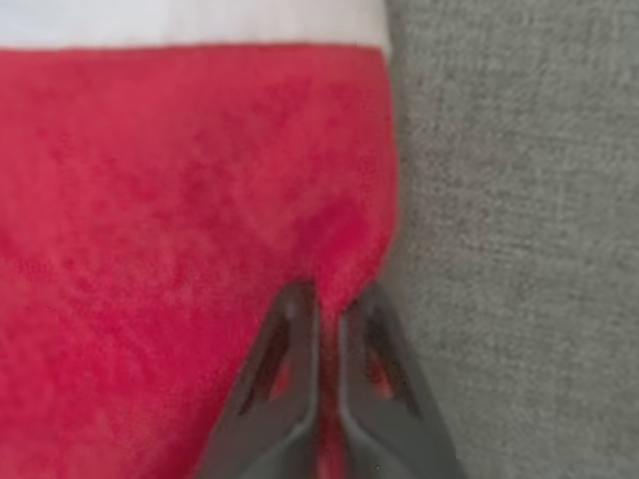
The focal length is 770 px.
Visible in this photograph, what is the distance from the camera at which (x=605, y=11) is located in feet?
0.30

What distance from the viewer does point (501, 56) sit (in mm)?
97

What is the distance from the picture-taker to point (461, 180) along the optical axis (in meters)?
0.10

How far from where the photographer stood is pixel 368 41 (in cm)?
9.7

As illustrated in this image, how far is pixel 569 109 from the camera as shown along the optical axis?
0.09 meters

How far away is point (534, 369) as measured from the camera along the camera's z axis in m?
0.10

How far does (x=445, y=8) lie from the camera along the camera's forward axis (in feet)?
0.32

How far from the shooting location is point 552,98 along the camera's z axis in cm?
9.4
